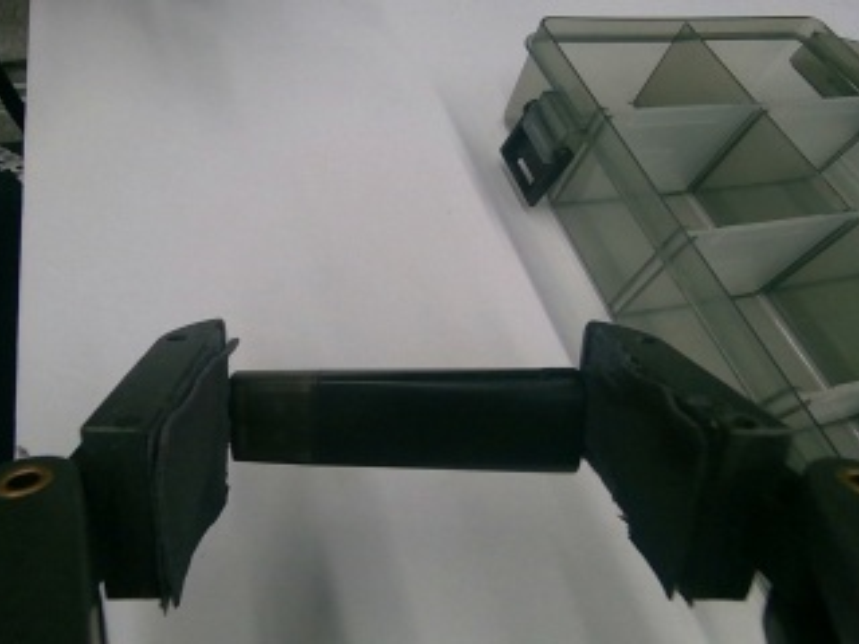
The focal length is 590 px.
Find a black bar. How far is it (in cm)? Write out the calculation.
Location: (379, 419)
Endpoints: (234, 419), (581, 419)
Apparent span = 581 − 234 = 347 px
Actual span ≈ 5.1 cm
Distance from the camera = focal length × actual span ÷ apparent span = 590 × 5.1 ÷ 347 = 8.7 cm
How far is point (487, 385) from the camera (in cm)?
8.6
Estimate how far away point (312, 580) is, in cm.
13.6
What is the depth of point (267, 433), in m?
0.089
